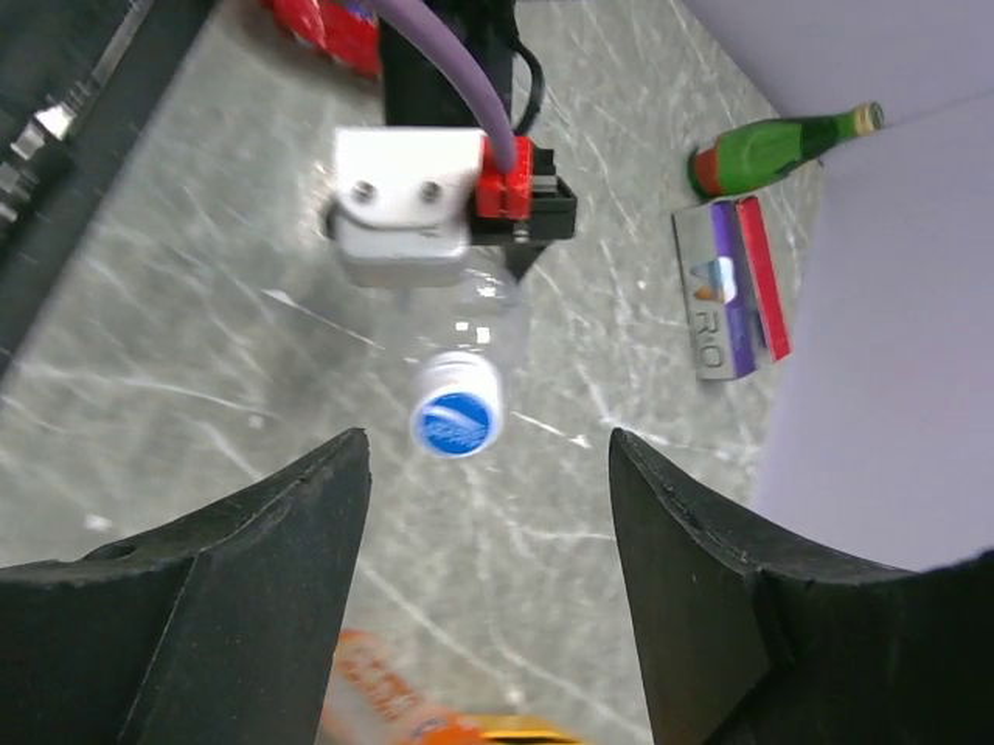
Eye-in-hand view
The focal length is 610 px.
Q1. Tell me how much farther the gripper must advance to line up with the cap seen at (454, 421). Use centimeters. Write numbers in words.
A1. Four centimetres.

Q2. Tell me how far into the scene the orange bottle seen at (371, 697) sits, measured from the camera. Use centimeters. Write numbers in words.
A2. Thirty-five centimetres.

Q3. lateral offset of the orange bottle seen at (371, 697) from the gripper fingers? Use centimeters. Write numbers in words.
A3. Seven centimetres to the left.

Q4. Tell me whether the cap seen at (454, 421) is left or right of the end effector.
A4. Left.

